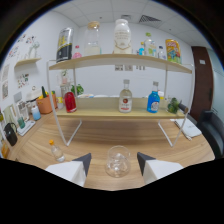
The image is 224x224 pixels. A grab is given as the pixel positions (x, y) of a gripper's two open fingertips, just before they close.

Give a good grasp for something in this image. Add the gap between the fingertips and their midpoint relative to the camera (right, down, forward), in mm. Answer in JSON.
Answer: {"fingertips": [[50, 151], [59, 145]], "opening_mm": 46, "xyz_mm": [-197, 123, 234]}

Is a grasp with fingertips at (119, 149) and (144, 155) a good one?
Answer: No

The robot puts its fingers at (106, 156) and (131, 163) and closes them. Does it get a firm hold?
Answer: Yes

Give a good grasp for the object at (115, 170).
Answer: [[103, 159], [132, 161]]

